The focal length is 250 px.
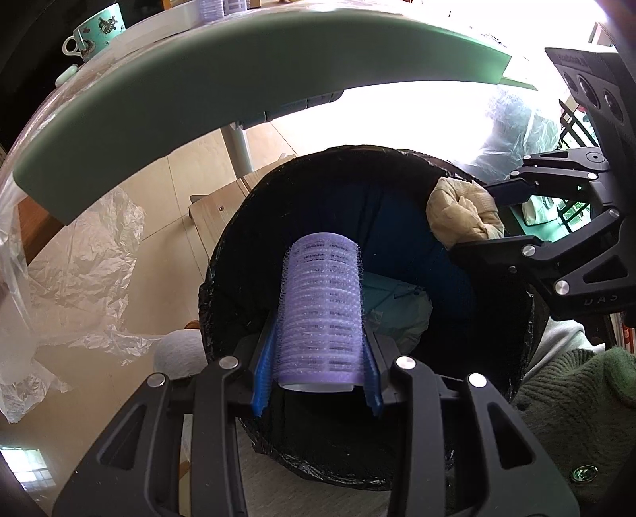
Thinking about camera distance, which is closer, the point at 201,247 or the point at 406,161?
the point at 406,161

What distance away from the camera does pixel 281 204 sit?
0.550 ft

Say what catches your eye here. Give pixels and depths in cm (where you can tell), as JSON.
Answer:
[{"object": "teal mug", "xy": [95, 31]}, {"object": "purple-wrapped cylinder", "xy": [322, 310], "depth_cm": 9.3}, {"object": "black-lined trash bin", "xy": [223, 278], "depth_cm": 13.9}]

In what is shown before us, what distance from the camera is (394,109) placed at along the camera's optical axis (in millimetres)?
1238

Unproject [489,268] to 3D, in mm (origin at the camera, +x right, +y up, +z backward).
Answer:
(91, -4, -105)

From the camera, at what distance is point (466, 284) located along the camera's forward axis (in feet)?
0.692

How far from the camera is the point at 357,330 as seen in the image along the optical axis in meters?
0.094

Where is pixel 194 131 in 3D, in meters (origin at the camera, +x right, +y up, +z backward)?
(-0.042, 0.045, -0.069)

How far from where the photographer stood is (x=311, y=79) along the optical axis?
0.074 m

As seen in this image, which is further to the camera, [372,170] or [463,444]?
[372,170]

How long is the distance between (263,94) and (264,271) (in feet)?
0.405

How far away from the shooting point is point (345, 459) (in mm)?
112

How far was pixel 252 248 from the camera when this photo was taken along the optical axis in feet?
0.521

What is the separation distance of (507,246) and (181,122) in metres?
0.149

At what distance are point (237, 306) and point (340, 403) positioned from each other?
13.4 centimetres

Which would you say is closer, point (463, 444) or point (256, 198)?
point (463, 444)

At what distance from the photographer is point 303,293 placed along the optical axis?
0.323 feet

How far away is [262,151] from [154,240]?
63.8 centimetres
